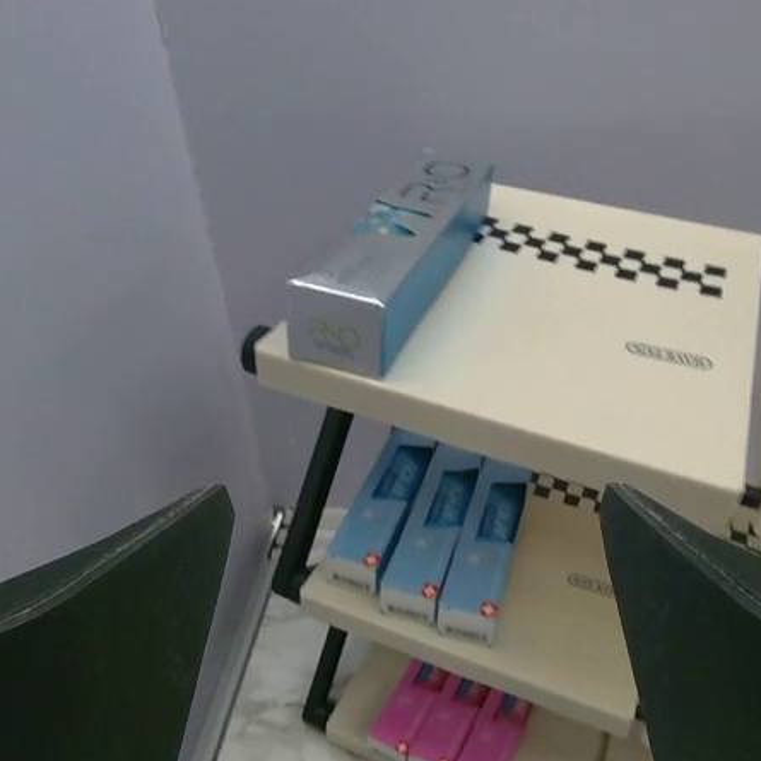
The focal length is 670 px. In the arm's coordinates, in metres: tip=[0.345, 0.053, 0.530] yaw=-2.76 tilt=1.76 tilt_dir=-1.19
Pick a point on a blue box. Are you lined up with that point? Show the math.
Blue box: pixel (411, 585)
Spot straight below the gripper: (412, 688)
Error right in the image ≈ -0.005 m
Error up in the image ≈ 0.159 m
Image right, in the arm's axes = (cos(yaw), sin(yaw)) = (cos(-2.76), sin(-2.76)) = (-0.928, -0.372)
Image up, in the arm's axes = (-sin(yaw), cos(yaw)) = (0.372, -0.928)
Move = error right × image right + error up × image up = -0.005 × (-0.928, -0.372) + 0.159 × (0.372, -0.928) = (0.064, -0.146) m
Target = tip + move = (0.345, 0.053) + (0.064, -0.146) = (0.409, -0.093) m
Length of the move = √(0.064² + (-0.146)²) = 0.159 m
Lined up (within 0.02 m)? 0.159 ≥ 0.02, so no
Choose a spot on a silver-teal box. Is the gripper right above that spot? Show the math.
Silver-teal box: pixel (358, 305)
Spot straight below the gripper: (412, 688)
Error right in the image ≈ -0.028 m
Error up in the image ≈ 0.149 m
Image right, in the arm's axes = (cos(yaw), sin(yaw)) = (cos(-2.76), sin(-2.76)) = (-0.928, -0.372)
Image up, in the arm's axes = (-sin(yaw), cos(yaw)) = (0.372, -0.928)
Move = error right × image right + error up × image up = -0.028 × (-0.928, -0.372) + 0.149 × (0.372, -0.928) = (0.081, -0.128) m
Target = tip + move = (0.345, 0.053) + (0.081, -0.128) = (0.426, -0.075) m
Length of the move = √(0.081² + (-0.128)²) = 0.151 m
Lined up (within 0.02 m)? 0.151 ≥ 0.02, so no
